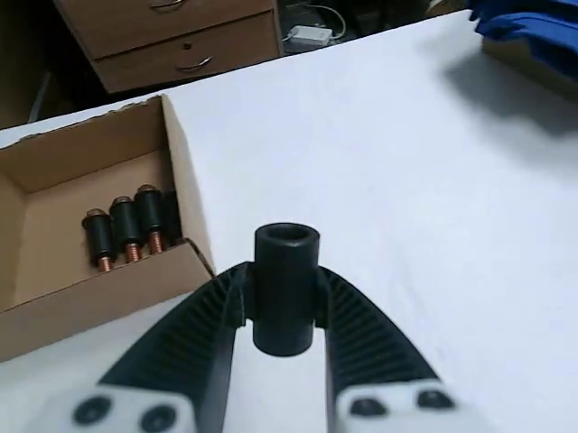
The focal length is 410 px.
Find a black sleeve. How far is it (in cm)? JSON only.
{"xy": [286, 248], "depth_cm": 12.4}
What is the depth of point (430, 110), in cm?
32.2
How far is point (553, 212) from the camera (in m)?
0.255
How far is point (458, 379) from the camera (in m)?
0.212
